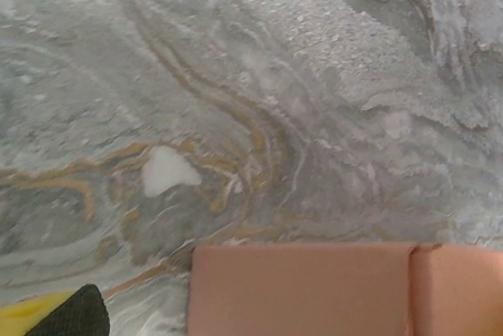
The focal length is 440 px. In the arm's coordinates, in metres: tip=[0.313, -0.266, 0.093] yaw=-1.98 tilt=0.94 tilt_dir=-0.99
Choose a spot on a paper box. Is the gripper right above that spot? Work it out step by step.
Paper box: pixel (311, 320)
Where the gripper would land: (311, 317)
Offset right in the picture ~ 0.004 m
Offset up in the picture ~ -0.002 m
Picture right, in the arm's axes = (cos(yaw), sin(yaw)) = (cos(-1.98), sin(-1.98)) = (-0.398, -0.917)
Picture up, in the arm's axes = (-sin(yaw), cos(yaw)) = (0.917, -0.398)
Move = offset right * picture right + offset up * picture up = 0.004 * (-0.398, -0.917) + (-0.002) * (0.917, -0.398) = (-0.003, -0.003) m
Target = tip + move = (0.313, -0.266) + (-0.003, -0.003) = (0.310, -0.269) m
Length of the move = sqrt((-0.003)**2 + (-0.003)**2) = 0.004 m
Lined up (within 0.02 m)? 0.004 < 0.02, so yes
